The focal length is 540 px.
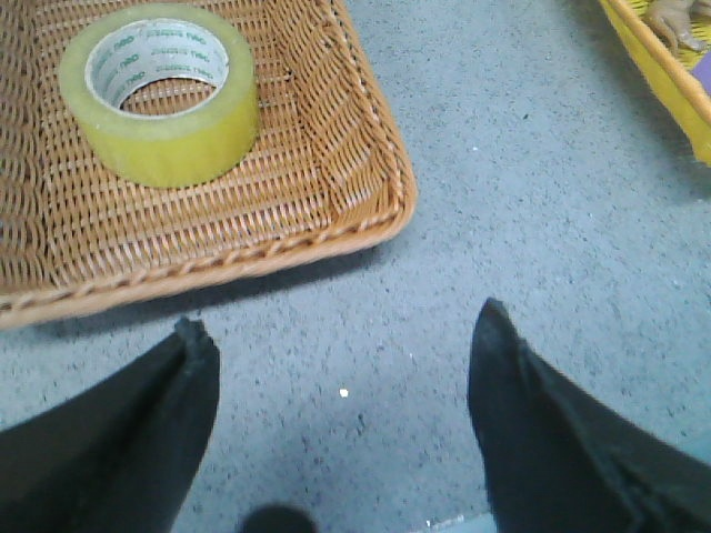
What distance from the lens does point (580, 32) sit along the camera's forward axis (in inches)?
18.39

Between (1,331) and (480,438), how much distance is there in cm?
29.5

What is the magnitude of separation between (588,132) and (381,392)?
10.04 inches

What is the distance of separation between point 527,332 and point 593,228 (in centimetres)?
9.5

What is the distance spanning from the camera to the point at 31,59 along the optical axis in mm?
386

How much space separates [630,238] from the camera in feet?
1.21

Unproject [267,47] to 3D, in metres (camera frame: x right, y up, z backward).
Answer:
(-0.067, 0.147, -0.412)

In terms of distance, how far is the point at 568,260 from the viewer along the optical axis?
1.174 feet

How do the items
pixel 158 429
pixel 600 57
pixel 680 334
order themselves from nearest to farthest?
pixel 158 429
pixel 680 334
pixel 600 57

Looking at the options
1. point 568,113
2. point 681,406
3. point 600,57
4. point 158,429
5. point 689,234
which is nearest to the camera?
point 158,429

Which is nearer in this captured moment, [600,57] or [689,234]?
[689,234]

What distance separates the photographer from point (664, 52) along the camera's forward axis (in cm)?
36.1

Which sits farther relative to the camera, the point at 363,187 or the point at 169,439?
the point at 363,187

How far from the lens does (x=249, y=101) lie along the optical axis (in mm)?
330

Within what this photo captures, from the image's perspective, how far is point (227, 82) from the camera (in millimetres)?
322

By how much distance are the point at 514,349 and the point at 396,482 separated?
0.22m

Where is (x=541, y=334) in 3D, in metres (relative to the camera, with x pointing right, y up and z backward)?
(0.112, -0.056, -0.331)

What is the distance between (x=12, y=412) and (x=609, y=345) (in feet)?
1.10

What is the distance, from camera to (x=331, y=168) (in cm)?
35.2

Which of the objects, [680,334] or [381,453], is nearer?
[381,453]

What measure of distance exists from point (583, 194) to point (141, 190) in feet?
0.98

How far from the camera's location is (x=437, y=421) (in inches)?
11.87

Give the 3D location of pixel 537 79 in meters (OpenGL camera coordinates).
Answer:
(0.144, 0.130, -0.437)
